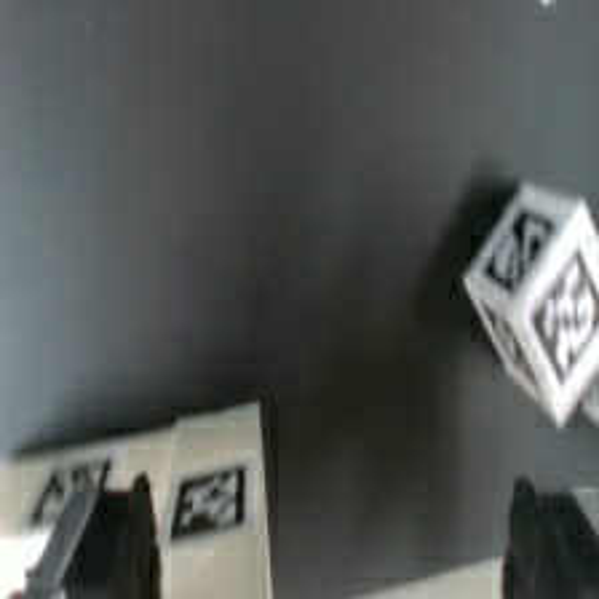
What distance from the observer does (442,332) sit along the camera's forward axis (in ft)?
0.55

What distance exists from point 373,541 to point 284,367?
0.186 ft

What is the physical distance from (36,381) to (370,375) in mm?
121

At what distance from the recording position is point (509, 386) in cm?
17.3

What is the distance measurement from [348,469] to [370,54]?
0.09m

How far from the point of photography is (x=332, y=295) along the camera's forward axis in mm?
159

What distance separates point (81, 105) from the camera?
139 mm

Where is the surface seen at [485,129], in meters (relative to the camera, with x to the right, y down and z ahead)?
(0.067, -0.034, 0.157)

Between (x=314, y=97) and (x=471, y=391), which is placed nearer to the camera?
(x=314, y=97)

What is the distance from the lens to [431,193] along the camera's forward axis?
0.16 metres

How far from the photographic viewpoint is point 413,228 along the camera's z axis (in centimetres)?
15.9

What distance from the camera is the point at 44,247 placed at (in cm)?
14.4

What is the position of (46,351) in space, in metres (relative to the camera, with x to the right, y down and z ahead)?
(-0.090, 0.011, 0.148)

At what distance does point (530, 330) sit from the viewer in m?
0.14

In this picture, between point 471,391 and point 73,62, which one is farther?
point 471,391

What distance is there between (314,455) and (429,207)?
0.07 m

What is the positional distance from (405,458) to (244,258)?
7.9 centimetres

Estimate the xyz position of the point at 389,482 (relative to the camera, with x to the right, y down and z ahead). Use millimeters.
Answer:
(35, 43, 172)

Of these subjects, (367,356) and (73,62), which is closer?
(73,62)

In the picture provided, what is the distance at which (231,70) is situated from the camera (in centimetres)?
14.4

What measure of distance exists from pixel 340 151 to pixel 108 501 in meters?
0.10
